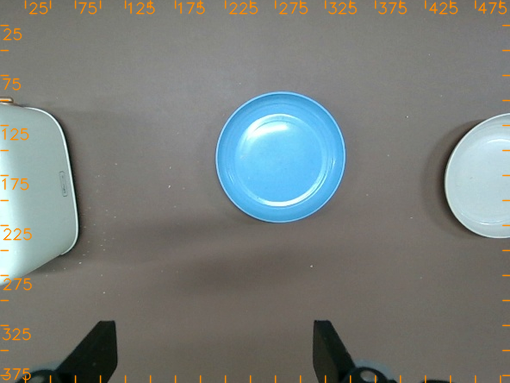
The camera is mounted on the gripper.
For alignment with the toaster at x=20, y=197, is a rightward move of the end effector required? No
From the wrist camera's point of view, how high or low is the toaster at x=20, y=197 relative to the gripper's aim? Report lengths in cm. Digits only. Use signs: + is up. 4.6
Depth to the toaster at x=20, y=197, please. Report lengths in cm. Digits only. 39.1
